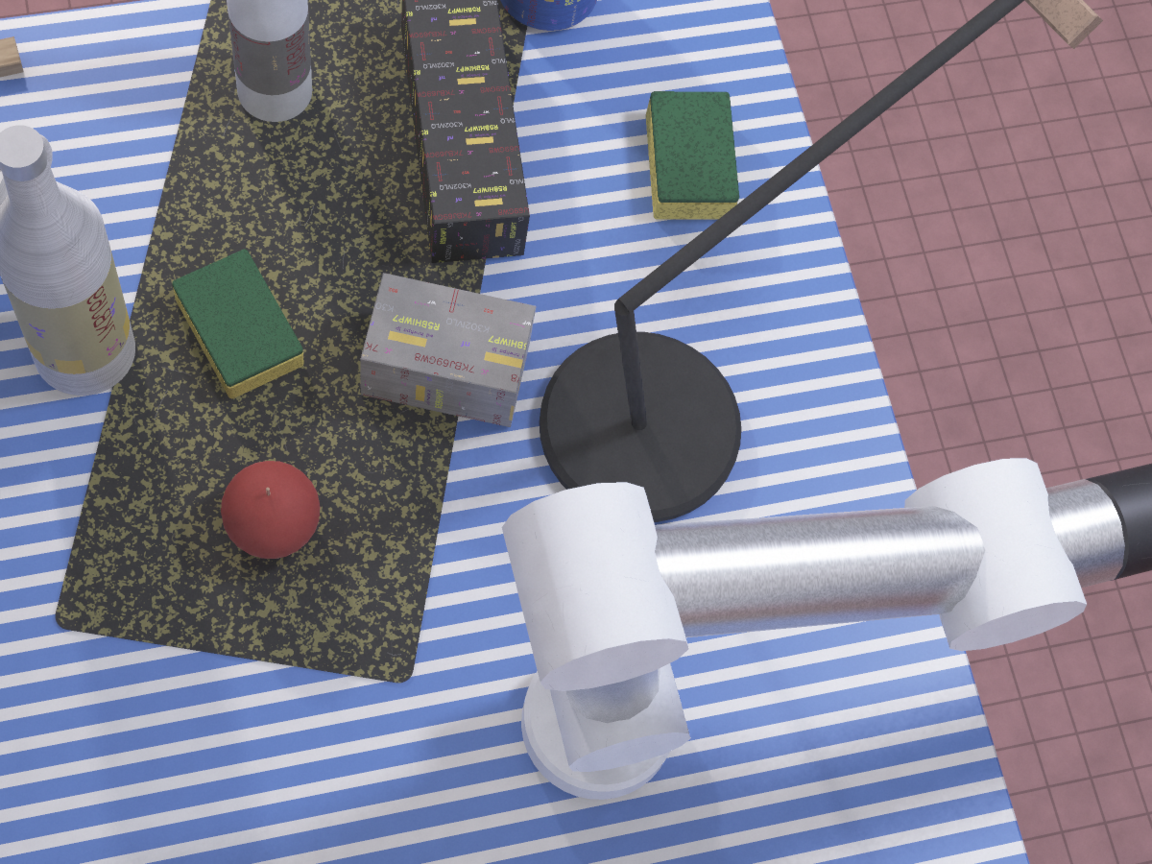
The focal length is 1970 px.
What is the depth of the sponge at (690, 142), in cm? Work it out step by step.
Real span ≈ 10.6 cm
Endpoints: (687, 91), (697, 219)
Apparent span = √((697 - 687)² + (219 - 91)²) = 128 px
Depth = focal length × real span / apparent span = 1970 × 10.6 / 128 = 163.1 cm
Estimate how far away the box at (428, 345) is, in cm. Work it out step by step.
Real span ≈ 11.7 cm
Endpoints: (368, 332), (523, 366)
Apparent span = √((523 - 368)² + (366 - 332)²) = 159 px
Depth = focal length × real span / apparent span = 1970 × 11.7 / 159 = 145.0 cm
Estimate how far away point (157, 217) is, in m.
1.54
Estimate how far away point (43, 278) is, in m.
1.30
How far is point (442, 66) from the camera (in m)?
1.53
